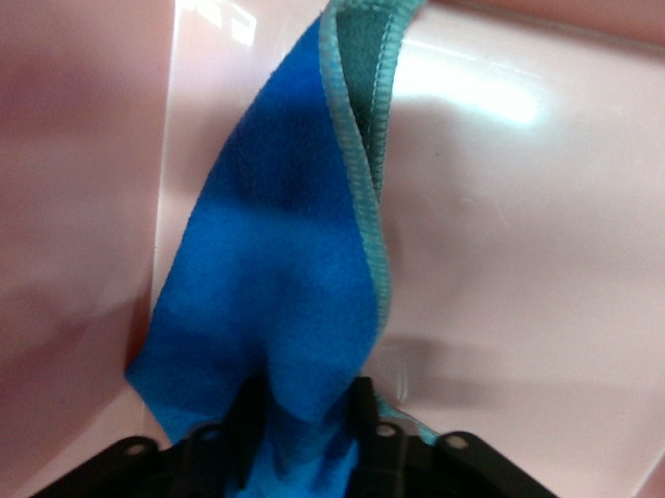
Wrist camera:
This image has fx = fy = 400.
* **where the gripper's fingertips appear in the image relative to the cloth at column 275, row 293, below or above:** below
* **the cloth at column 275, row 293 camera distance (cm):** 13.1
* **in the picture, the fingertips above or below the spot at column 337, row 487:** above
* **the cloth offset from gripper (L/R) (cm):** 0.9 left
